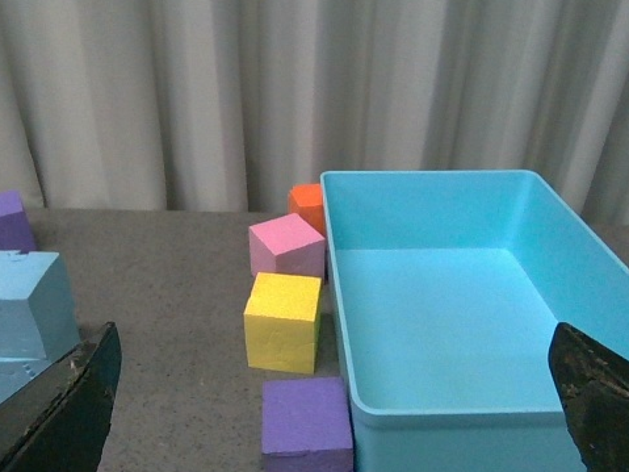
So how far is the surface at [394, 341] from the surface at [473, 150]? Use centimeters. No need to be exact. 34cm.
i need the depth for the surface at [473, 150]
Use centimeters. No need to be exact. 72cm.
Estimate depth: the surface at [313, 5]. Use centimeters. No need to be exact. 58cm.
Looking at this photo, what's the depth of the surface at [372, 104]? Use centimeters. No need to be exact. 69cm.
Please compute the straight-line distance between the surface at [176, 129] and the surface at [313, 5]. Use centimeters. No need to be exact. 23cm.
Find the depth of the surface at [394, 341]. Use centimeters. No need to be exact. 50cm.
